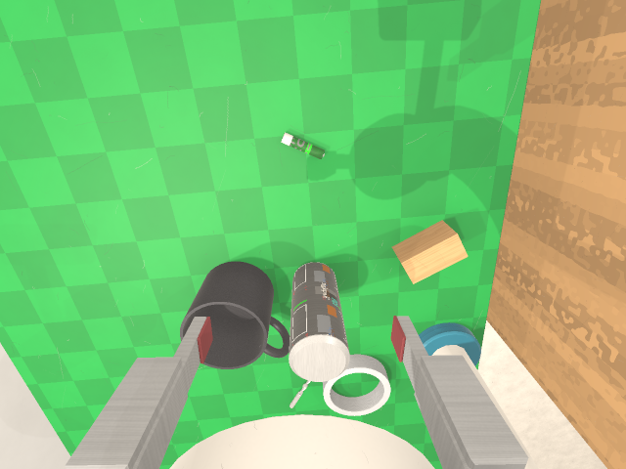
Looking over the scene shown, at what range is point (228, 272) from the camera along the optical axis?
0.36 meters

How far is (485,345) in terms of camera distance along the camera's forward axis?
1.54 meters

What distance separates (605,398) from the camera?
1.916 feet

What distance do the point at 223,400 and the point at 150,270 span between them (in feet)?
0.76

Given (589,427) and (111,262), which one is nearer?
(111,262)

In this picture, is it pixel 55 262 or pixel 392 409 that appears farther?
pixel 392 409

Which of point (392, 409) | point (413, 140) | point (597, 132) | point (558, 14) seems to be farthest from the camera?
point (558, 14)

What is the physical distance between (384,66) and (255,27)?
124 millimetres

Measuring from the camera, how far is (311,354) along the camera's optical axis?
0.879 feet

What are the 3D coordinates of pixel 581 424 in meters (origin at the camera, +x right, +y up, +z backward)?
(0.544, -0.386, -0.646)

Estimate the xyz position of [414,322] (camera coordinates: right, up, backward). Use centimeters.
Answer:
(13.5, -11.8, -42.7)

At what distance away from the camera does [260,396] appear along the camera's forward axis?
1.553ft

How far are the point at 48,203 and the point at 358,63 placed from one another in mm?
356

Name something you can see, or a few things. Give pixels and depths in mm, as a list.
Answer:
- mug (236,322): 407 mm
- battery (302,146): 319 mm
- block (429,251): 339 mm
- can (317,325): 276 mm

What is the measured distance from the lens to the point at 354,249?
0.38m

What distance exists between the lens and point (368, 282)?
399 mm

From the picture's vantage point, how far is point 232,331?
0.39 meters

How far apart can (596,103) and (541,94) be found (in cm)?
14.3
